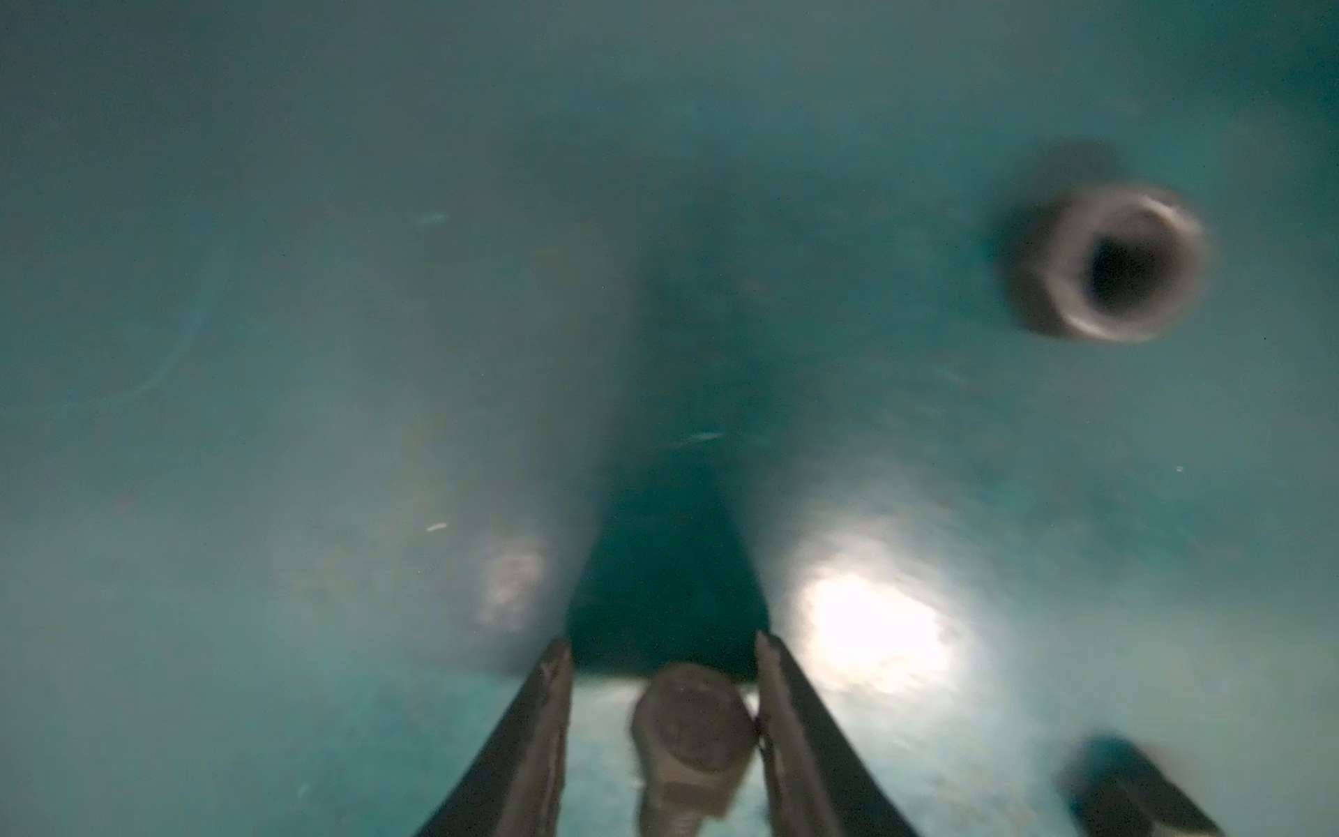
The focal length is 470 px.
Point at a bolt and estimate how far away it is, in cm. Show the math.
Position in the image: (688, 724)
Endpoints: (636, 754), (756, 743)
Size in pixels = √((756 - 636)² + (754 - 743)²) = 121 px
Actual size ≈ 2.2 cm
Depth = focal length · actual size / size in pixels = 470 · 2.2 / 121 = 8.5 cm
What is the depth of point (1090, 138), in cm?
7.4
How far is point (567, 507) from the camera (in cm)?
9.2
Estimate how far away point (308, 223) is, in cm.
8.4
